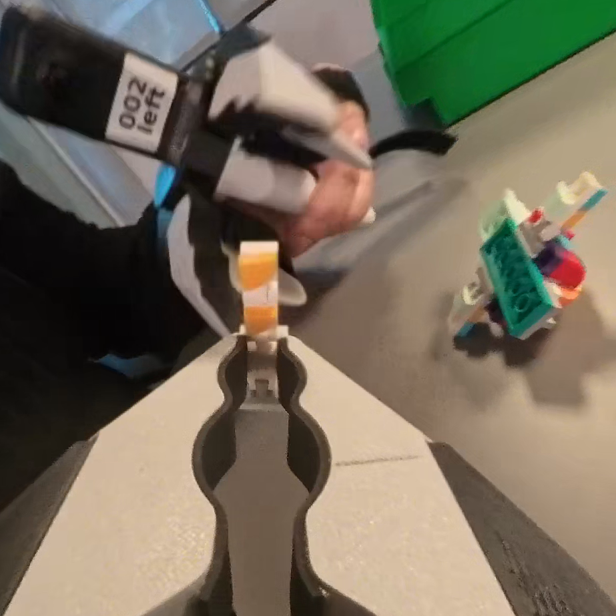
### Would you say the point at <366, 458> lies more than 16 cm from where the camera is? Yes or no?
no

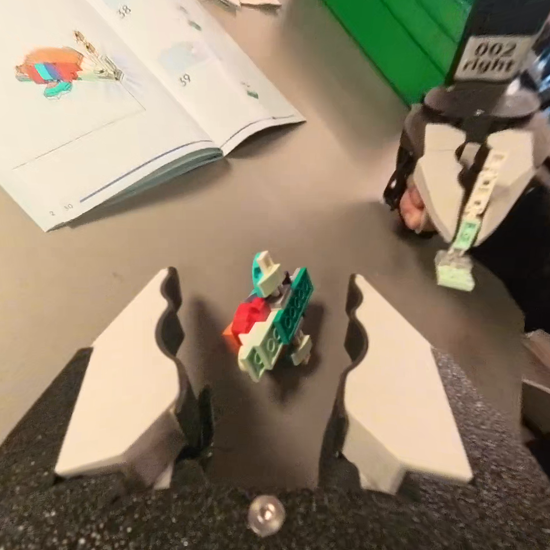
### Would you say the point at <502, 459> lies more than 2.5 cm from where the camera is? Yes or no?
yes

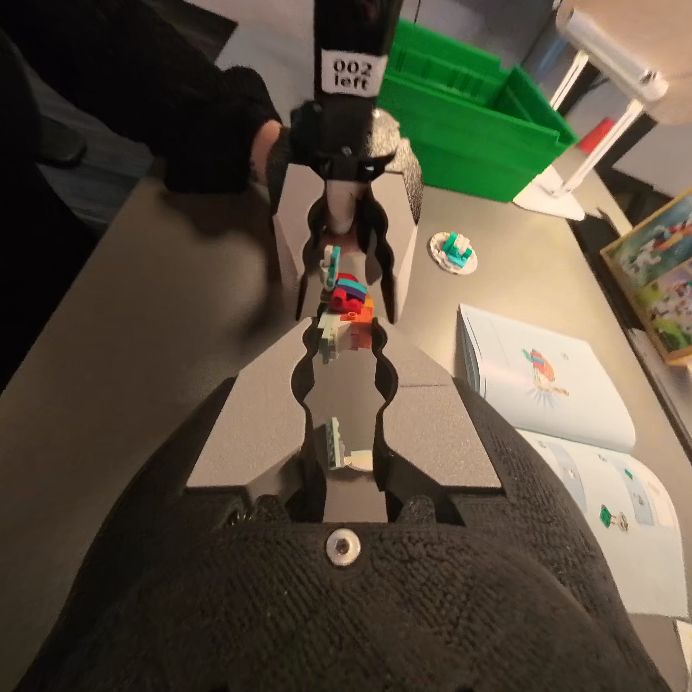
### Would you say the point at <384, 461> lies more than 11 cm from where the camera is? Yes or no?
no

